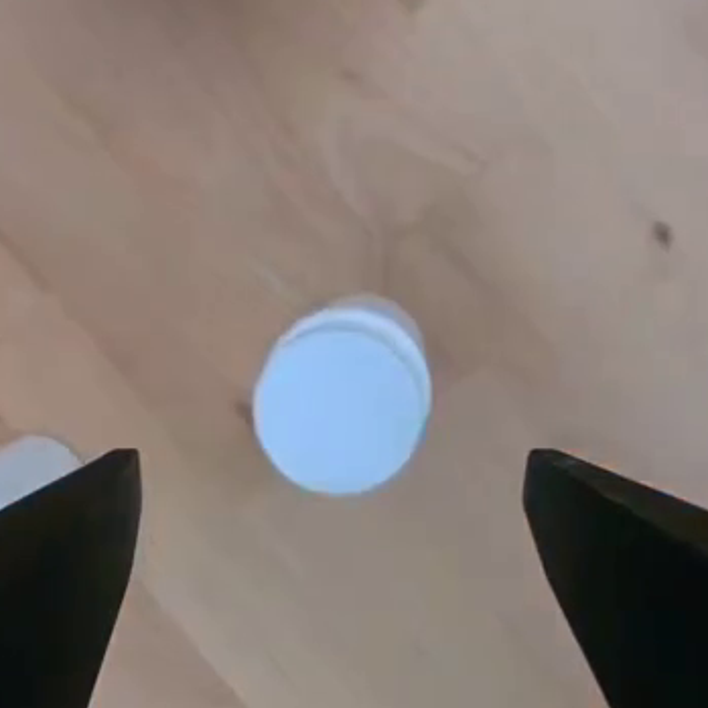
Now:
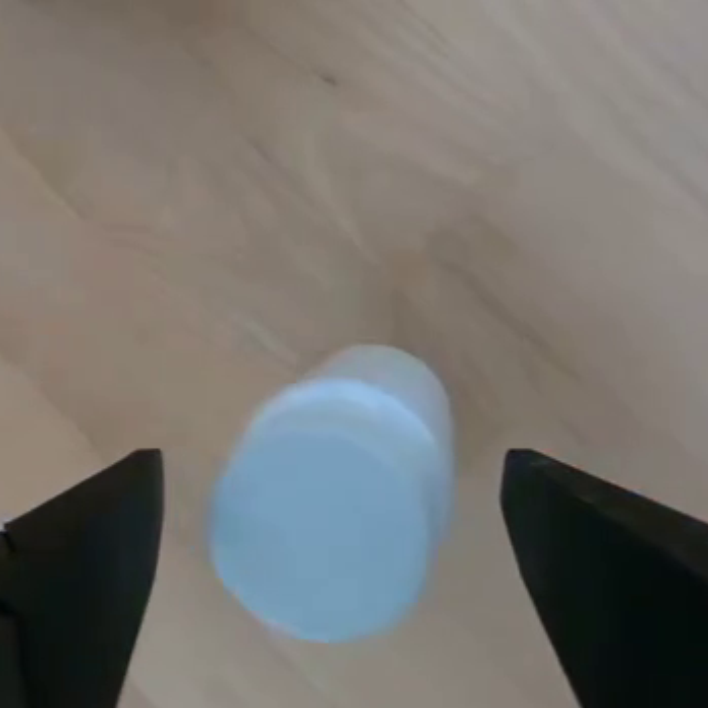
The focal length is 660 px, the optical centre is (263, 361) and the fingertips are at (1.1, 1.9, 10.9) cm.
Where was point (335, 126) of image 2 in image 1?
[351, 115]
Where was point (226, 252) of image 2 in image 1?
[247, 210]
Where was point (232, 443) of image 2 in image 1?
[245, 371]
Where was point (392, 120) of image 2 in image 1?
[398, 115]
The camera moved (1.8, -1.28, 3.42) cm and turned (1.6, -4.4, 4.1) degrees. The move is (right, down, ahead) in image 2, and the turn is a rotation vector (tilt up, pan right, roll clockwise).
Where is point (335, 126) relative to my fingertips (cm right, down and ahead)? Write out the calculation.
In image 1: (351, 115)
Lens distortion: small
Without the rotation = (351, 115) rotated by (-1.6, 4.4, -4.1) degrees = (385, 125)
Parallax in x = 385 - 335 = 50 px
Pixels from centre = 385 - 263 = 122 px
Depth = (focal length * move right - pixels from centre * move ahead) / parallax = (660 * 1.8 - 122 * 3.42) / 50 = (1188 - 417.24) / 50 = 770.76 / 50 = 15.4 cm
Right of the camera = (x - centre x) * depth / focal length = (335 - 263) * 15.4 / 660 = 1.7 cm
Down from the camera = (y - centre y) * depth / focal length = (126 - 361) * 15.4 / 660 = -5.5 cm
From the fingertips = (right, down, depth) - fingertips = (1.7, -5.5, 15.4) - (1.1, 1.9, 10.9) = (0.6, -7.4, 4.5) cm
Between the fingers? no
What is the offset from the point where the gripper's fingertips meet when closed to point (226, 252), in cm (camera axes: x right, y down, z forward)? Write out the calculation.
In image 1: (247, 210)
Lens distortion: small
Without the rotation = (247, 210) rotated by (-1.6, 4.4, -4.1) degrees = (288, 229)
Parallax in x = 288 - 226 = 62 px
Pixels from centre = 288 - 263 = 25 px
Depth = (focal length * move right - pixels from centre * move ahead) / parallax = (660 * 1.8 - 25 * 3.42) / 62 = (1188 - 85.5) / 62 = 1102.5 / 62 = 17.8 cm
Right of the camera = (x - centre x) * depth / focal length = (226 - 263) * 17.8 / 660 = -1.0 cm
Down from the camera = (y - centre y) * depth / focal length = (252 - 361) * 17.8 / 660 = -2.9 cm
From the fingertips = (right, down, depth) - fingertips = (-1.0, -2.9, 17.8) - (1.1, 1.9, 10.9) = (-2.1, -4.8, 6.9) cm
Between the fingers? no
